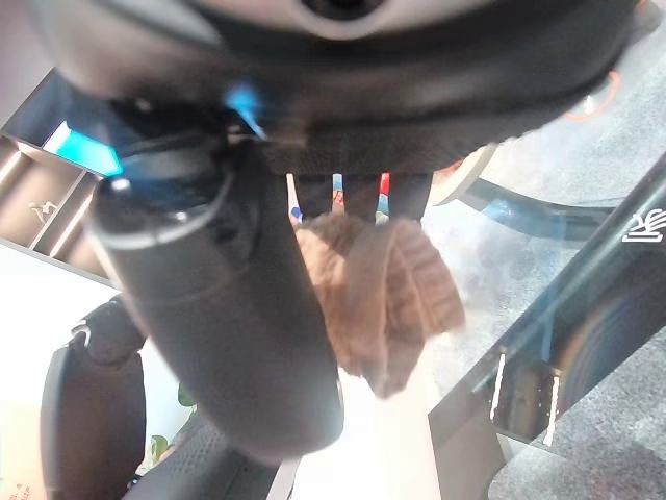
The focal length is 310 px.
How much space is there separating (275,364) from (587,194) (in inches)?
34.39

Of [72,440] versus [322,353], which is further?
[72,440]

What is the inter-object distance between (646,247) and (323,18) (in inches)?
11.01

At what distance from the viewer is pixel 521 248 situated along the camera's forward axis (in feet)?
2.465

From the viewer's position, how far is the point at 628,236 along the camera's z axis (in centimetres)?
22.0

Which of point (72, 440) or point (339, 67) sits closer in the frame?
point (339, 67)

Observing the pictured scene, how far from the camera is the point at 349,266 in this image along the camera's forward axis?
0.094 m

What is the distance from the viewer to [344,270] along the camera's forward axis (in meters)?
0.093

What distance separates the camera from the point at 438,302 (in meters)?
0.100

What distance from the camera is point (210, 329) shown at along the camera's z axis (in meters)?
0.063

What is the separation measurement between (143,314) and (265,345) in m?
0.025

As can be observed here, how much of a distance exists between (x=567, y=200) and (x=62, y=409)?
923 millimetres

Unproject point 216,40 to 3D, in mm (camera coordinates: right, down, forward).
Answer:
(-14, -28, 39)

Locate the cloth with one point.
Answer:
(380, 297)

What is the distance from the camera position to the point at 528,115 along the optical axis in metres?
0.052

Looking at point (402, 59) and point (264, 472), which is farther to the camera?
point (264, 472)

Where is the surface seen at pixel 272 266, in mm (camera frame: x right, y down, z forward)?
(-12, 0, 63)

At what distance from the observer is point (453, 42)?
0.132ft
